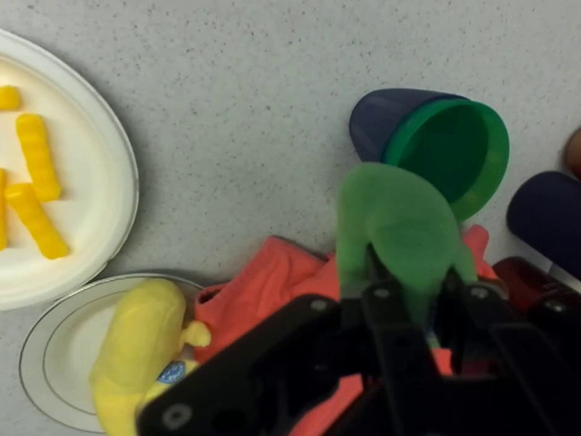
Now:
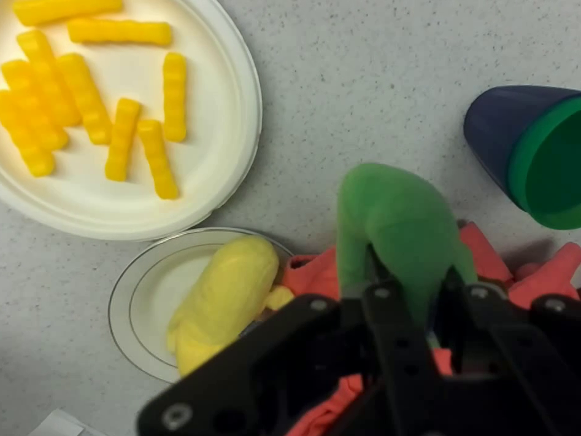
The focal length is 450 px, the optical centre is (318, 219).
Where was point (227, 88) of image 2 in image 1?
[93, 138]
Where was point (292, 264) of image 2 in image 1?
[201, 299]
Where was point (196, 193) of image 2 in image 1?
[88, 246]
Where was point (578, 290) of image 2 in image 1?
[494, 266]
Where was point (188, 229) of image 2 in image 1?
[88, 282]
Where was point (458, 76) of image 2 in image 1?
[332, 87]
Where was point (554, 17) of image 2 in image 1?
[414, 17]
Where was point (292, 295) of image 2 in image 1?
[210, 327]
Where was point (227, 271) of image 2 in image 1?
[128, 321]
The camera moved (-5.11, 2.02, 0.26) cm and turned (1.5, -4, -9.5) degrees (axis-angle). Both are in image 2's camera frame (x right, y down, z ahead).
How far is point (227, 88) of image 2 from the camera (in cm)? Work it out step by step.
Match in image 1: (93, 138)
Lens distortion: small
Corrected for the turn = (93, 138) rotated by (-1.5, 4, 9.5) degrees = (147, 120)
Parallax in x = 147 - 227 = -80 px
Pixels from centre = 147 - 318 = -171 px
Depth = (focal length × move right - pixels from centre × move ahead) / parallax = (450 × (-5.11) - (-171) × 0.26) / (-80) = (-2299.5 - (-44.46)) / (-80) = -2255.04 / (-80) = 28.2 cm
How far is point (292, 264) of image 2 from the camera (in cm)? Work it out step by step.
Match in image 1: (201, 299)
Lens distortion: small
Corrected for the turn = (201, 299) rotated by (-1.5, 4, 9.5) degrees = (221, 292)
Parallax in x = 221 - 292 = -71 px
Pixels from centre = 221 - 318 = -97 px
Depth = (focal length × move right - pixels from centre × move ahead) / parallax = (450 × (-5.11) - (-97) × 0.26) / (-71) = (-2299.5 - (-25.22)) / (-71) = -2274.28 / (-71) = 32.0 cm
